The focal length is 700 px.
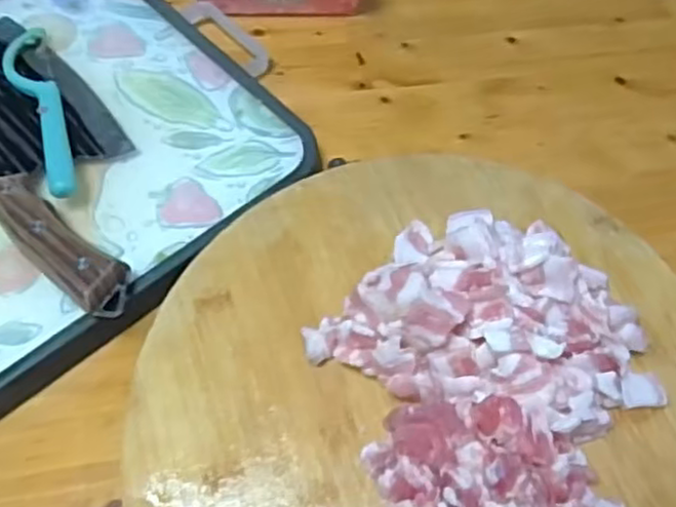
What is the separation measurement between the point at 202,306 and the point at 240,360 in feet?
0.127

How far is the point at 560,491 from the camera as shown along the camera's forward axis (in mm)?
336

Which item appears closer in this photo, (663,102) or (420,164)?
(420,164)

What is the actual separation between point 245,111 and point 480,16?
0.708 ft

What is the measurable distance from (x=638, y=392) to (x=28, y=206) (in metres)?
0.356

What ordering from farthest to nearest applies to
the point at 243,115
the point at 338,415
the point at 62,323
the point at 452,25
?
the point at 452,25
the point at 243,115
the point at 62,323
the point at 338,415

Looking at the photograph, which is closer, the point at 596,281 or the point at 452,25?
the point at 596,281

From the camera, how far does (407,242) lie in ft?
1.357

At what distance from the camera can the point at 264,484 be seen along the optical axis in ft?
1.168

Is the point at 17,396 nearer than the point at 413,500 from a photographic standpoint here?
No

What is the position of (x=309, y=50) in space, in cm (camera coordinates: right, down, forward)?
(-2.0, -15.7, 54.6)

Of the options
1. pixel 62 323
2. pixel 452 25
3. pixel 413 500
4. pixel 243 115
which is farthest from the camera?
pixel 452 25

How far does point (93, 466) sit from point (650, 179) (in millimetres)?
392

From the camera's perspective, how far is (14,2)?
548mm

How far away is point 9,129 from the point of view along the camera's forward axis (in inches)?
18.51

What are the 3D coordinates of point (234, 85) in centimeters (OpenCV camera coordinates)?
(-7.0, -11.7, 49.9)

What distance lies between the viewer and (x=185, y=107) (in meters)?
0.491

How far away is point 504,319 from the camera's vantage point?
1.181 ft

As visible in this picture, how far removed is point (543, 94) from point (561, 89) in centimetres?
1.6

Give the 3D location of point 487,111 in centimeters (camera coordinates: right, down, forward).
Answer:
(11.2, -10.5, 50.9)

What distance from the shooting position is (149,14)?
0.536 m

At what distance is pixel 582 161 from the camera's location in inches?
19.06

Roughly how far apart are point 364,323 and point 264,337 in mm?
61
